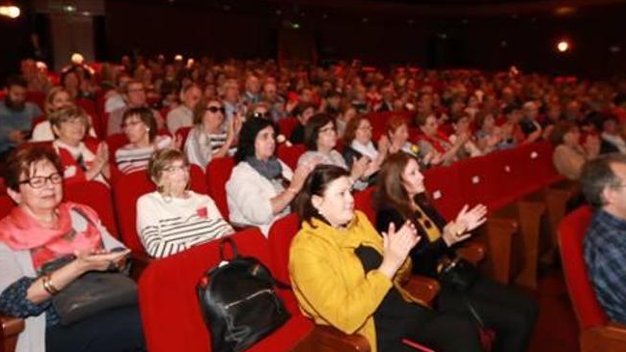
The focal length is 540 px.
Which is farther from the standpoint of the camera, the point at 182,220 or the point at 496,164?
the point at 496,164

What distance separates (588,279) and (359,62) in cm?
1636

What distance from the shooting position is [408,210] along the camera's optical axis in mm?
2492

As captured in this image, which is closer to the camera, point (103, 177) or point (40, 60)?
point (103, 177)

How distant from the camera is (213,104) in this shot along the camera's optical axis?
4.22 metres

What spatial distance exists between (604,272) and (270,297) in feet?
4.02

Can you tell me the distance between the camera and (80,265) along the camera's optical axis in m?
1.80

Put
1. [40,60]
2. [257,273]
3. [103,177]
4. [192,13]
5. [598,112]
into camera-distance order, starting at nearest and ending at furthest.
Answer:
[257,273] < [103,177] < [598,112] < [40,60] < [192,13]

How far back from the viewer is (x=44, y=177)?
2.00 meters

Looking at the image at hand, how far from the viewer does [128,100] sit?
18.3 feet

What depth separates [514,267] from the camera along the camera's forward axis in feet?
11.8

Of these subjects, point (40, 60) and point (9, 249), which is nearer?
point (9, 249)

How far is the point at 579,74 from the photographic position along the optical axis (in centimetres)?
1748

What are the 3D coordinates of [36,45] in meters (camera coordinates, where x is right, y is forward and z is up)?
(-6.15, 12.43, 2.90)

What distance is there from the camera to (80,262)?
1793 millimetres

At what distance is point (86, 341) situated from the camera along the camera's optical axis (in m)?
1.89

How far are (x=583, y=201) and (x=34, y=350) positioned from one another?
3.73m

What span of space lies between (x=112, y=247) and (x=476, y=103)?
649 cm

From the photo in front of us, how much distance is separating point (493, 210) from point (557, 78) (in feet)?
45.8

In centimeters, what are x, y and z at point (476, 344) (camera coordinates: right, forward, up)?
(57, 188, -59)

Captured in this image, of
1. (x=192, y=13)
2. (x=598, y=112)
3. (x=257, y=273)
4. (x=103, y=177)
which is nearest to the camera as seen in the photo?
(x=257, y=273)

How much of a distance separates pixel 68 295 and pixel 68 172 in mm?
1604

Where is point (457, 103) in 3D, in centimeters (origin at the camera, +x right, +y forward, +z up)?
(189, 702, 94)
